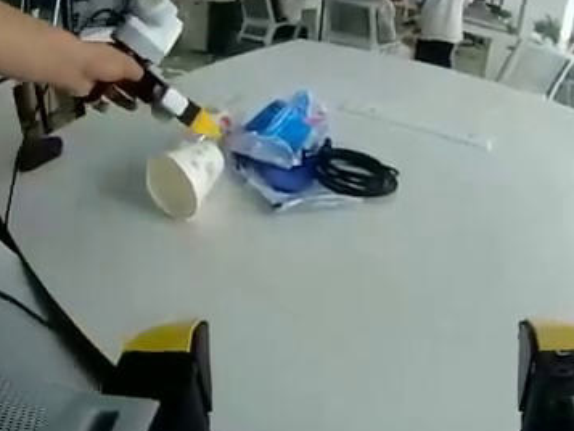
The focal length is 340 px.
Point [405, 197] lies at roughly 40 cm from the camera.
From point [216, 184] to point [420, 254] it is 26 cm.
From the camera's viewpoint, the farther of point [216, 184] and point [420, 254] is point [216, 184].
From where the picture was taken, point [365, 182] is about 40 cm away.
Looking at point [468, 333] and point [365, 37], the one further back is point [365, 37].
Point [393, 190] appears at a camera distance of 40 cm.
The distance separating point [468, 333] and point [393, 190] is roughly 21 cm.
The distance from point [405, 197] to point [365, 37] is 215 cm.
